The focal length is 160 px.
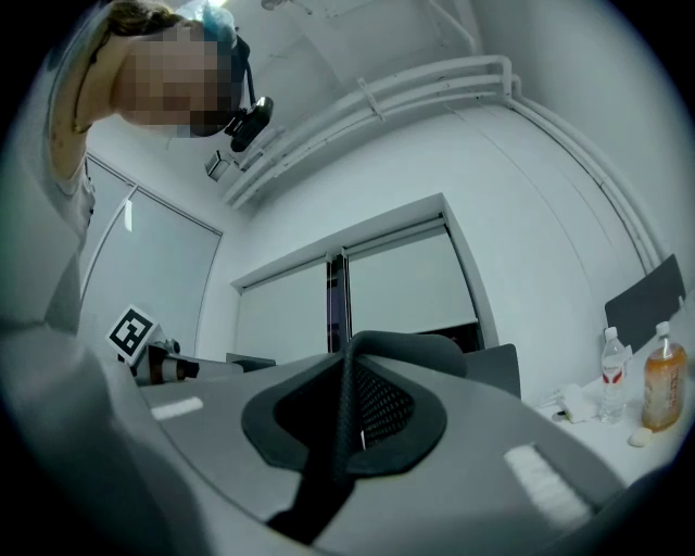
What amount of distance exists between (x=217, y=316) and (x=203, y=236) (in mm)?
907

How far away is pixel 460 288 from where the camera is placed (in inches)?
29.02

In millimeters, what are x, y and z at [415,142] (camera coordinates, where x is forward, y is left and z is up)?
(1002, -485, 1001)

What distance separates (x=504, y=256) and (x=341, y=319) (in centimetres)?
90.5

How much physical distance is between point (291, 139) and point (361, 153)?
2.162 ft

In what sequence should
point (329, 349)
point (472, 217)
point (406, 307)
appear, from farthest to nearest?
point (329, 349)
point (406, 307)
point (472, 217)

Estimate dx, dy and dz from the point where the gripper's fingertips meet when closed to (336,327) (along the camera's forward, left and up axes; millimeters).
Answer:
(892, 88, -278)

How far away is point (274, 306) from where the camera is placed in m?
1.29

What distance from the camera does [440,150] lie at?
865mm

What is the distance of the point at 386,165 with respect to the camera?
1.04m

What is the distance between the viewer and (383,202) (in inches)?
36.18

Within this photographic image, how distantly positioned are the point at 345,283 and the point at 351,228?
14.14 inches

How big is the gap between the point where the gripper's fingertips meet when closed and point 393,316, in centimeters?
80.4

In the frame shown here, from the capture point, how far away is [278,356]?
1.09 meters

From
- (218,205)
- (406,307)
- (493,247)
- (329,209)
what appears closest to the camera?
(493,247)

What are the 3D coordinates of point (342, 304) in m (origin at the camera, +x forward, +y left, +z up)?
(1.036, 0.056, -0.192)

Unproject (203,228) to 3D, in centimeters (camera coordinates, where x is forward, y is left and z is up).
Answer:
(145.4, 167.4, 52.2)

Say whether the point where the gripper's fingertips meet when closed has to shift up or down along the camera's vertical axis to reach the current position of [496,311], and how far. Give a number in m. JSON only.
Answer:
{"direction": "down", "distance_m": 0.081}

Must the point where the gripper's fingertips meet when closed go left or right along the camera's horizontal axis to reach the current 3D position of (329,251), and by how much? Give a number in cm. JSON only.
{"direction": "left", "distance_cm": 15.3}

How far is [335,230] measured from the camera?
1.03 metres

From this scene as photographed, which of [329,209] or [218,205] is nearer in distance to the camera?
[329,209]

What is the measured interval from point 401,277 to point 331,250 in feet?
1.76

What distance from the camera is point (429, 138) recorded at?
953mm

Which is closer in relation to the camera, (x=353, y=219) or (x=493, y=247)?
(x=493, y=247)

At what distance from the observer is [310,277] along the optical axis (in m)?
1.21

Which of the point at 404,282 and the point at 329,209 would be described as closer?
the point at 404,282

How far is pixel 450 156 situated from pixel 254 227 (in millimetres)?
2060
